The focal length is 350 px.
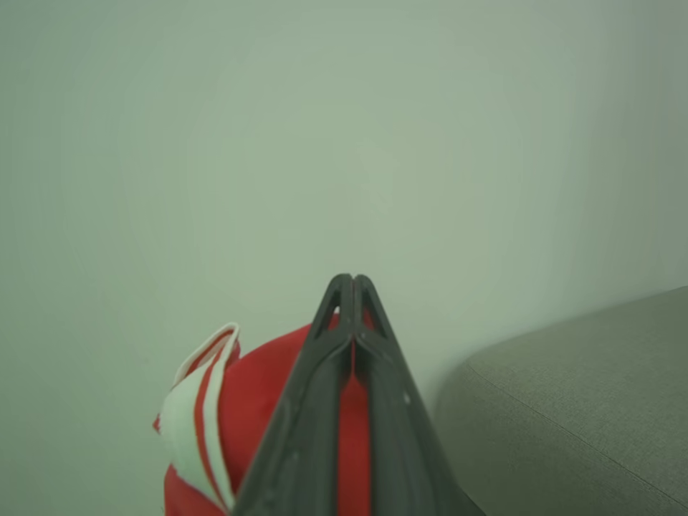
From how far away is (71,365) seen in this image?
440mm

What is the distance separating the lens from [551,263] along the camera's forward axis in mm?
764

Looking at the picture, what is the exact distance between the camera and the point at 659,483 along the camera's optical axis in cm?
37.0

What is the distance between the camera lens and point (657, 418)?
0.444 m

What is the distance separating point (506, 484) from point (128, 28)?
809 millimetres

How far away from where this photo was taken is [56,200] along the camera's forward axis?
1.312 feet

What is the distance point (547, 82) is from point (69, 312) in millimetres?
862

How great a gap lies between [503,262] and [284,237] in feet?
1.501

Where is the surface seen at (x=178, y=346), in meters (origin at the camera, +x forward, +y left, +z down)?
(0.491, 0.234, 0.126)

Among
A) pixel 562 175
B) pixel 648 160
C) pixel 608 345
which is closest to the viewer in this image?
pixel 608 345

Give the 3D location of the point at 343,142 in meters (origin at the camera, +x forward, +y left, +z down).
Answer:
(0.527, -0.001, -0.171)

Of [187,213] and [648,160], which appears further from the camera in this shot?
[648,160]

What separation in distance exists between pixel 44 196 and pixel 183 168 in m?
0.156

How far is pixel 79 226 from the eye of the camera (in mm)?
414

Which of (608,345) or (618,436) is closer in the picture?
(618,436)

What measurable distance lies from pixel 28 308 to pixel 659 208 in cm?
131.1

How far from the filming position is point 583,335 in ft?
2.266

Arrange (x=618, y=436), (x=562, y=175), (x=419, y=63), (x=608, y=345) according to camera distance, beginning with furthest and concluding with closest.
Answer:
1. (x=562, y=175)
2. (x=608, y=345)
3. (x=419, y=63)
4. (x=618, y=436)

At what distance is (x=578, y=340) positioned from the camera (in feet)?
2.206

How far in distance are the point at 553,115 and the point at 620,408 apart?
21.07 inches

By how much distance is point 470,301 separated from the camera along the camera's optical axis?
69.7 centimetres

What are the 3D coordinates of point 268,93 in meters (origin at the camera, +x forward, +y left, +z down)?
(0.472, 0.100, -0.219)

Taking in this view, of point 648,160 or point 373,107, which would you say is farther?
point 648,160
